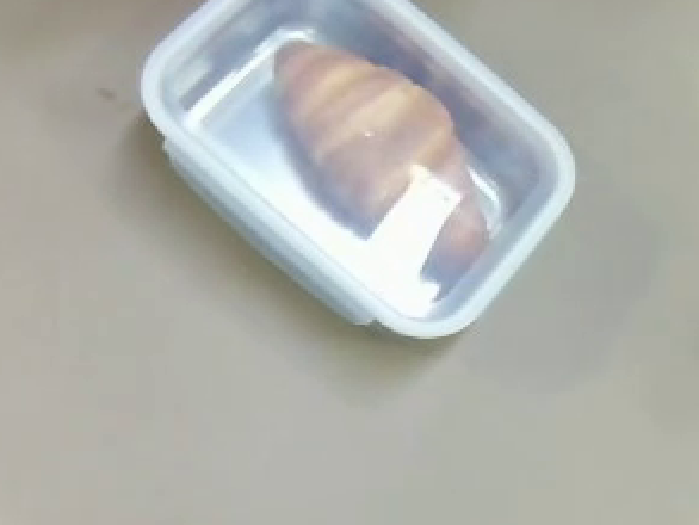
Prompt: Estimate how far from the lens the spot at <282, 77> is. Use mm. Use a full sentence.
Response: The camera sees the spot at <282, 77> at a depth of 466 mm.

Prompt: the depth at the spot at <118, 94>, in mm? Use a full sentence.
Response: In camera coordinates, the spot at <118, 94> has a depth of 447 mm.

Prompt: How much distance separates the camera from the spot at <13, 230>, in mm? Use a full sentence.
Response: The photo places the spot at <13, 230> at a depth of 417 mm.

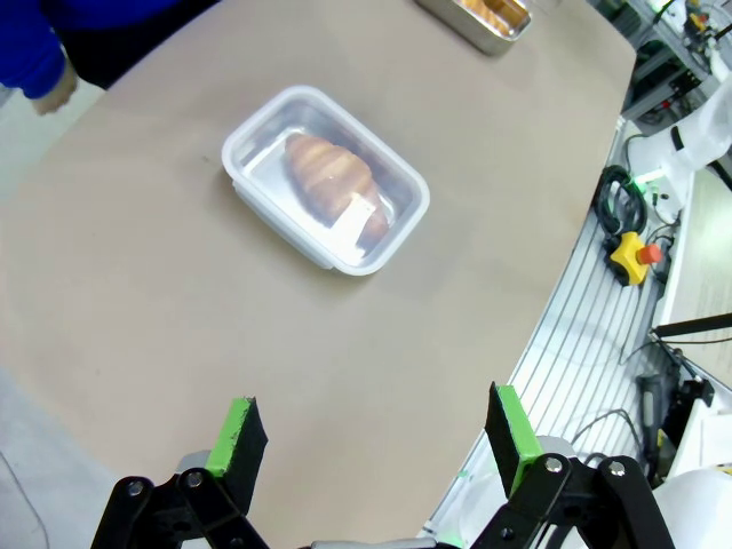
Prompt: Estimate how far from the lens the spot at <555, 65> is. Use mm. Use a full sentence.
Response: The camera sees the spot at <555, 65> at a depth of 614 mm.

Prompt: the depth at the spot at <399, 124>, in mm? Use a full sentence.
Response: In camera coordinates, the spot at <399, 124> has a depth of 489 mm.

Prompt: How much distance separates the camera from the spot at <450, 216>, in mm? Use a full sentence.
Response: The photo places the spot at <450, 216> at a depth of 488 mm.

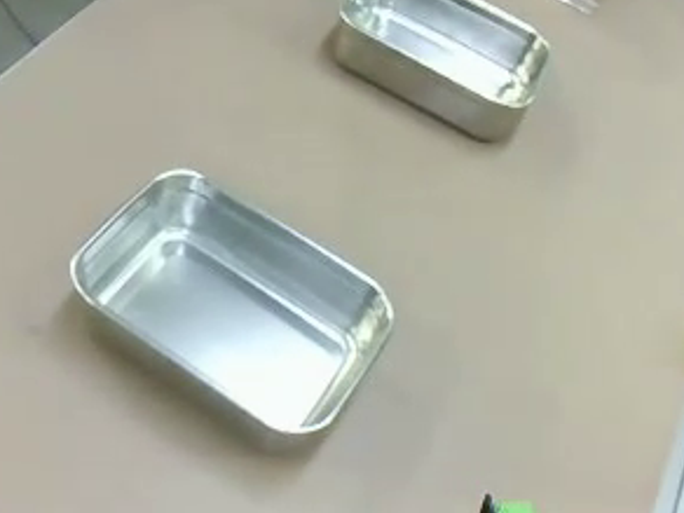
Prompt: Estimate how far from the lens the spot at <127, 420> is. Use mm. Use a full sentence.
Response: The camera sees the spot at <127, 420> at a depth of 504 mm.

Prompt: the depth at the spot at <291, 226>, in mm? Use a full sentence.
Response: In camera coordinates, the spot at <291, 226> has a depth of 631 mm.

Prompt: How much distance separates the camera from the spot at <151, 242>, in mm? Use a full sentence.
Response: The photo places the spot at <151, 242> at a depth of 585 mm.

